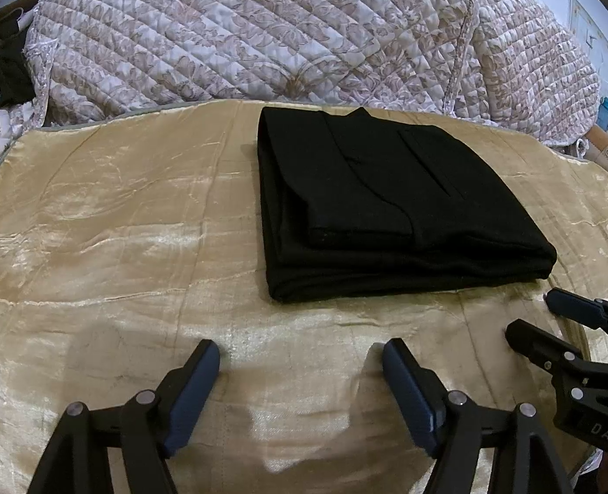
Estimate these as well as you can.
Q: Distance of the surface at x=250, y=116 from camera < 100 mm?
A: No
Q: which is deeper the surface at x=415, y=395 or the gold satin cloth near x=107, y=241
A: The gold satin cloth near x=107, y=241
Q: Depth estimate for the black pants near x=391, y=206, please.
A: 130 mm
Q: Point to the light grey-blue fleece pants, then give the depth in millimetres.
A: Not in frame
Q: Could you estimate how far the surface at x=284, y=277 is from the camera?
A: 120 mm
